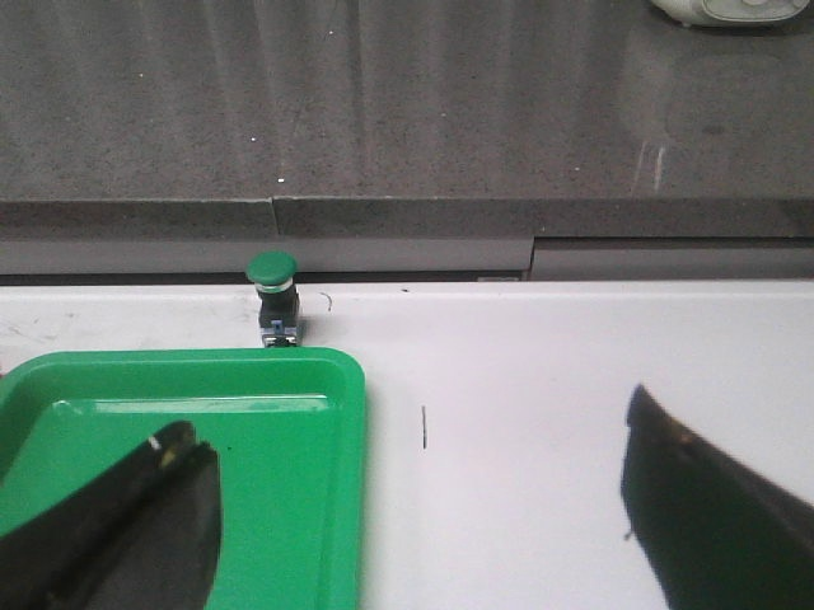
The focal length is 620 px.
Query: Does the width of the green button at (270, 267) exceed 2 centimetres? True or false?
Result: true
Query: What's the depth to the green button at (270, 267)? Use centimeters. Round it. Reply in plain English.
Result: Maybe 48 centimetres.
